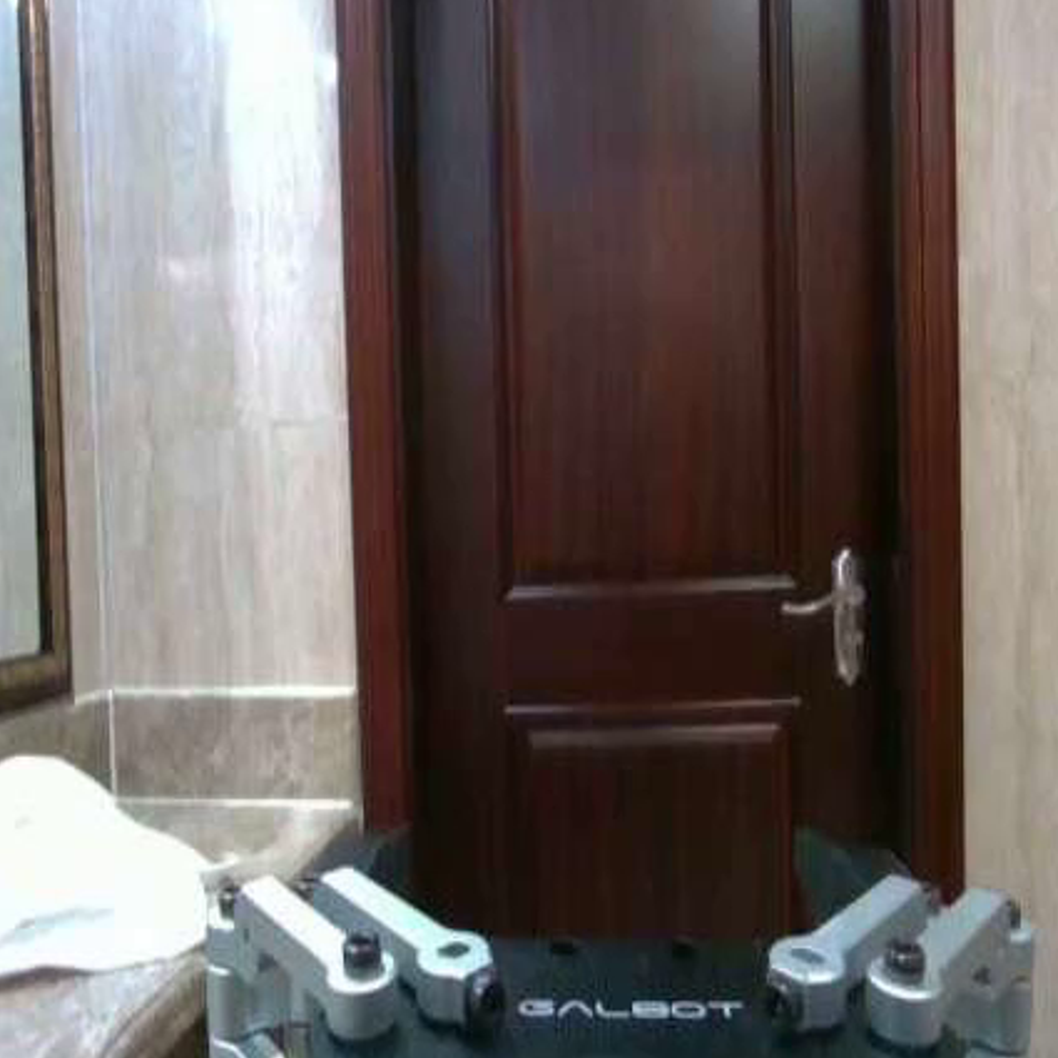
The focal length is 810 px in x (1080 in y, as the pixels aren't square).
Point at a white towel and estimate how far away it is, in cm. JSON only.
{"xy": [31, 875], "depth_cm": 75.7}
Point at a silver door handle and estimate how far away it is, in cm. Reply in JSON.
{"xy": [847, 596], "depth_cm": 120.3}
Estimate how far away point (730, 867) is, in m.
1.25
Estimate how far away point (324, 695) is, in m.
1.17
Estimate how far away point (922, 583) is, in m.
1.09
